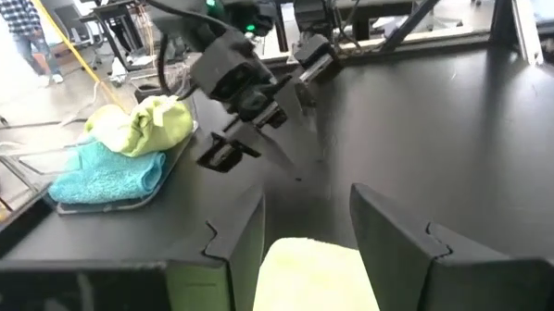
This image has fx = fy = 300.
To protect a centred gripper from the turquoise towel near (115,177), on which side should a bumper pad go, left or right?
Left
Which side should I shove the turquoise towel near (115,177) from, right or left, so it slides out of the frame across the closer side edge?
Right
